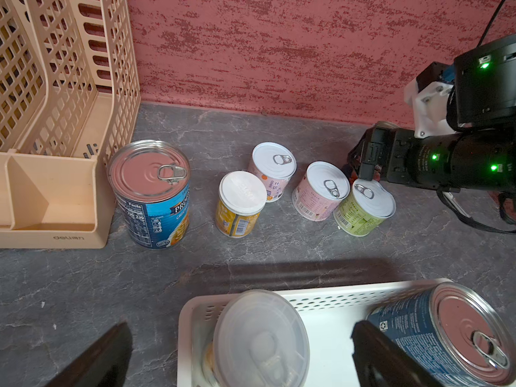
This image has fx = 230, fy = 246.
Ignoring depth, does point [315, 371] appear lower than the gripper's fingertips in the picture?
Yes.
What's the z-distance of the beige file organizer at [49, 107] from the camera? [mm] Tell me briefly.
Its depth is about 308 mm.
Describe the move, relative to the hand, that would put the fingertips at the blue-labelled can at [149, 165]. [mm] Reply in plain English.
104 mm to the left, 6 mm up and 189 mm forward in the hand's frame.
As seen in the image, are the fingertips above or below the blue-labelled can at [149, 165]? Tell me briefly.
In the image, the fingertips are below the blue-labelled can at [149, 165].
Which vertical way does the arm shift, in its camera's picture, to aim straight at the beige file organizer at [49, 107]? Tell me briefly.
Up, in the camera frame.
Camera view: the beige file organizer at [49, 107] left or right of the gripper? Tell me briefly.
left
